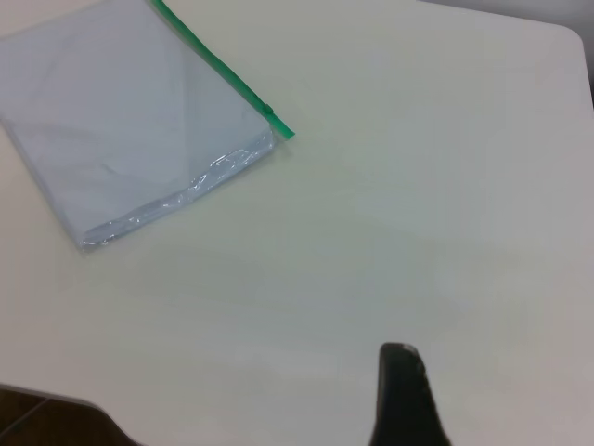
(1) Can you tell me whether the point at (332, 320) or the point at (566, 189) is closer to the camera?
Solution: the point at (332, 320)
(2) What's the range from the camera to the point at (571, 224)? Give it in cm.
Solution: ~56.0 cm
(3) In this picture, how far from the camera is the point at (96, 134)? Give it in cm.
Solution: ~59.1 cm
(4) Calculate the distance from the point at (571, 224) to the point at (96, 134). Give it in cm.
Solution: ~48.8 cm
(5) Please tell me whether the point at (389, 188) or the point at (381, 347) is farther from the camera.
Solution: the point at (389, 188)
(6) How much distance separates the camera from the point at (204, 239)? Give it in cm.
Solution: ~53.2 cm
